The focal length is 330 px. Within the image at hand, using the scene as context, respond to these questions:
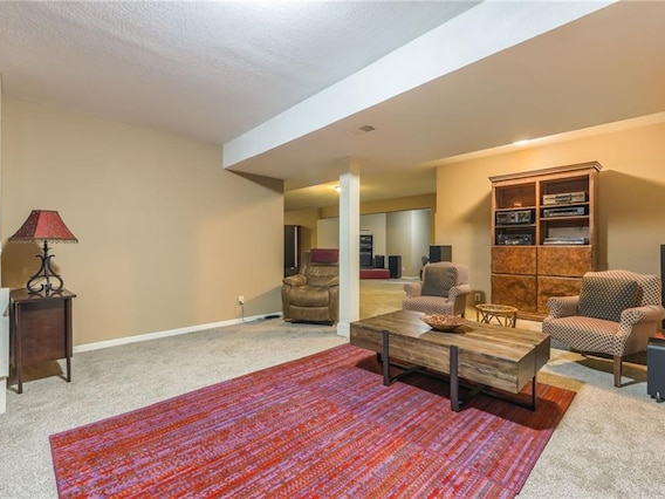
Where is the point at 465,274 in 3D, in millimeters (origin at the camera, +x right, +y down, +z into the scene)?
(1807, 342, 4531)

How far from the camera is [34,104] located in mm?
3178

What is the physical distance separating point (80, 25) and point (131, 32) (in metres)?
0.29

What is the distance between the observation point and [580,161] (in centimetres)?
453

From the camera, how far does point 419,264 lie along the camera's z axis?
11.8 m

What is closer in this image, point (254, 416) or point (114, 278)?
point (254, 416)

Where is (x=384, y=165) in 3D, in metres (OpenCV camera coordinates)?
(0.70, -1.14, 4.50)

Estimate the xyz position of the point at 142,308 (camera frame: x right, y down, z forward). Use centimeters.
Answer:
(-224, 70, 386)

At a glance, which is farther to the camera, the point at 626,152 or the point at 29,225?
the point at 626,152

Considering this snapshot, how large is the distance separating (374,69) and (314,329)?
121 inches

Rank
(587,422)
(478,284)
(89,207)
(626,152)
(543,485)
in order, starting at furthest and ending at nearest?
1. (478,284)
2. (626,152)
3. (89,207)
4. (587,422)
5. (543,485)

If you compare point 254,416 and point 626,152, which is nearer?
point 254,416

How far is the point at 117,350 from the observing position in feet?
11.3

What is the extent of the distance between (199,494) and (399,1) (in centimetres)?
269

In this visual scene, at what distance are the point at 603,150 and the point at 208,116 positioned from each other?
4963 millimetres

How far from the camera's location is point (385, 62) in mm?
2408

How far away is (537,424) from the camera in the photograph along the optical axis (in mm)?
2019

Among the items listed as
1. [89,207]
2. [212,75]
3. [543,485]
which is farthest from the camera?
[89,207]

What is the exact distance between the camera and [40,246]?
3.27 meters

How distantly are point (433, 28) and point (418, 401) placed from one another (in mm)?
2469

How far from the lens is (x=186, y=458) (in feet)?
5.53

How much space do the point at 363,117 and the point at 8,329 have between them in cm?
318

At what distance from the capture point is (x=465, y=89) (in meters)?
2.28
